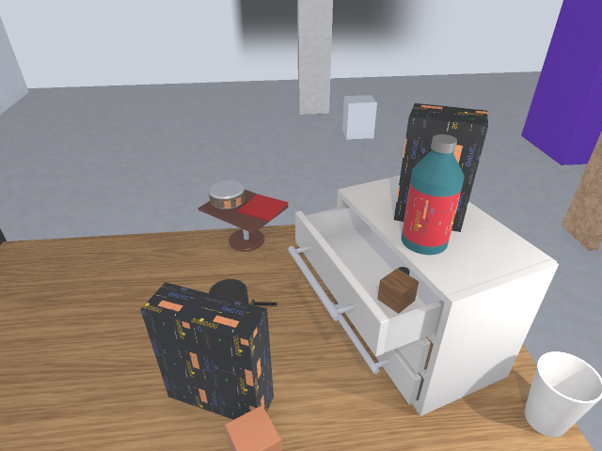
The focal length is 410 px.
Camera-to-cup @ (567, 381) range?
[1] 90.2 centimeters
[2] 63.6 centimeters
[2] 63.6 centimeters
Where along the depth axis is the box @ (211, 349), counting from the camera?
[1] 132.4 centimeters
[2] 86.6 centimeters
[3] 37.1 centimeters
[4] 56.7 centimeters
[4] 56.7 centimeters
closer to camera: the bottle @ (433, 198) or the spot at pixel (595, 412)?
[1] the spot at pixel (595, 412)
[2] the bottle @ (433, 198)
[2] the bottle @ (433, 198)
